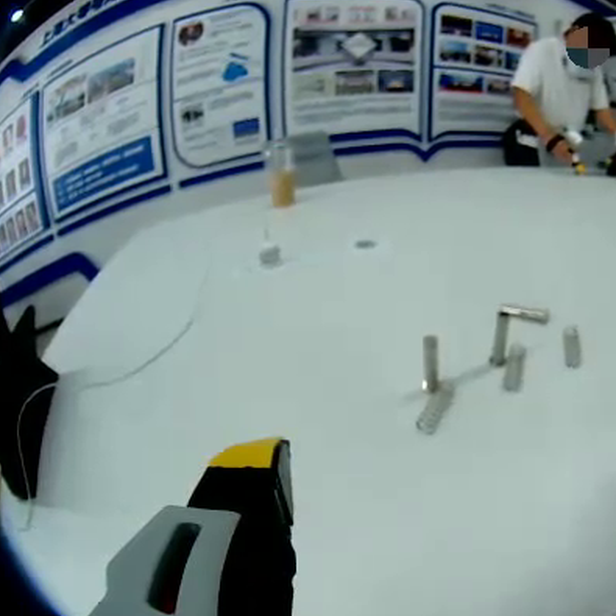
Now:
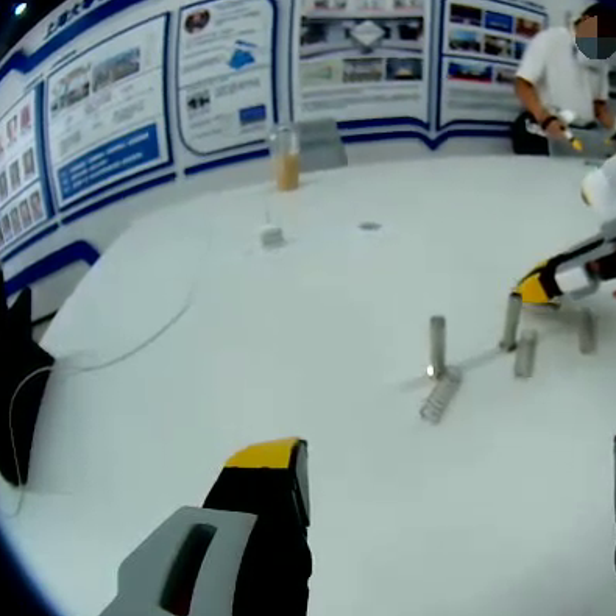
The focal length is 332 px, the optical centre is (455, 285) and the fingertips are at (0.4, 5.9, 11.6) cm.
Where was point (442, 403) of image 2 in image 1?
[436, 416]
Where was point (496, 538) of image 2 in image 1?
[490, 539]
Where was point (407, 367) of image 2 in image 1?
[403, 381]
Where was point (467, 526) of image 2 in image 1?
[461, 528]
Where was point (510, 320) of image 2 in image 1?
[499, 336]
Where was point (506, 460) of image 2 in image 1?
[497, 467]
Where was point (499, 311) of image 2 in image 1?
[489, 328]
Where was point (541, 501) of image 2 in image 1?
[532, 504]
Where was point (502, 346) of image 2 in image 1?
[492, 362]
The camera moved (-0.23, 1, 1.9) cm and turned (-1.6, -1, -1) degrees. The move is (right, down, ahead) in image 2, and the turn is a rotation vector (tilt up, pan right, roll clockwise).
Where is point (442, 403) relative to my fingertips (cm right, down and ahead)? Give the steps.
In image 1: (436, 416)
Lens distortion: small
With the camera's turn undone = (436, 416) rotated by (1.6, 1, 1) degrees = (440, 405)
Shift in x = 440 − 442 = -2 px, too small to triangulate
Depth ≈ 24.7 cm
Right of the camera ≈ -1.0 cm
Down from the camera ≈ 9.3 cm
From the fingertips = (right, down, depth) − fingertips = (-1.0, 9.3, 24.7) − (0.4, 5.9, 11.6) = (-1.4, 3.4, 13.1) cm
Would the fingertips close on that exact spot? no
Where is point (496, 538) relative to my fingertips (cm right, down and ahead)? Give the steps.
In image 1: (490, 539)
Lens distortion: too large to triangulate
Depth ≈ 15.4 cm
Right of the camera ≈ 2.5 cm
Down from the camera ≈ 15.1 cm
From the fingertips = (right, down, depth) − fingertips = (2.5, 15.1, 15.4) − (0.4, 5.9, 11.6) = (2.1, 9.2, 3.8) cm
Would the fingertips close on that exact spot? no
